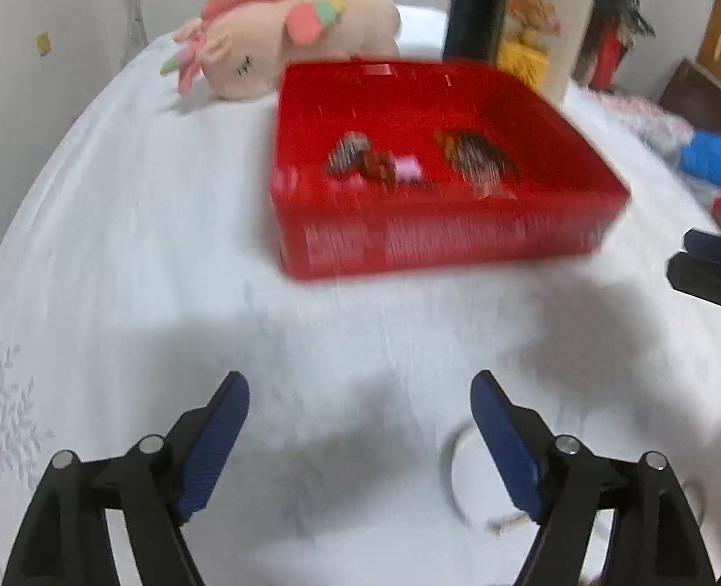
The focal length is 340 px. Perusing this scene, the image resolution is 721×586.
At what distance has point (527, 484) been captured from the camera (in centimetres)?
6.6

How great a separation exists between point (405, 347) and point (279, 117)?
17.5 centimetres

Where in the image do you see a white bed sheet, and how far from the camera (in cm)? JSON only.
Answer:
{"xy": [147, 269], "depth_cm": 21.7}

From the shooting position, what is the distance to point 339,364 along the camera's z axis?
0.184 meters

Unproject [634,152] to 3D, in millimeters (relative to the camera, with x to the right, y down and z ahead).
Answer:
(418, -212, 362)

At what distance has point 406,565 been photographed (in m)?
0.125

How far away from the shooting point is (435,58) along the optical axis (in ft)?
1.593

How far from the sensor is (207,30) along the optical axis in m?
0.266

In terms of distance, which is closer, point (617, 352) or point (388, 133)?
point (617, 352)

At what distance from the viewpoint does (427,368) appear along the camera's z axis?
0.602 feet

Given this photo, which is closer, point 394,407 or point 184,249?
point 394,407

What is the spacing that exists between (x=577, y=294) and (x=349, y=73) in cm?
29.5

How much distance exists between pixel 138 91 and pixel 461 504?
27.43 inches

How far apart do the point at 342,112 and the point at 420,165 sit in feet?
0.393

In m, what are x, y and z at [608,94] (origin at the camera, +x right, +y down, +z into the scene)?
(1.613, -1.285, 1.499)

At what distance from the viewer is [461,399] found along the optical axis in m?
0.173

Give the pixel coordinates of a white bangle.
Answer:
(456, 472)

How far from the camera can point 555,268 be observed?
0.743ft

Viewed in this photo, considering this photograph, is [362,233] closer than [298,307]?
Yes
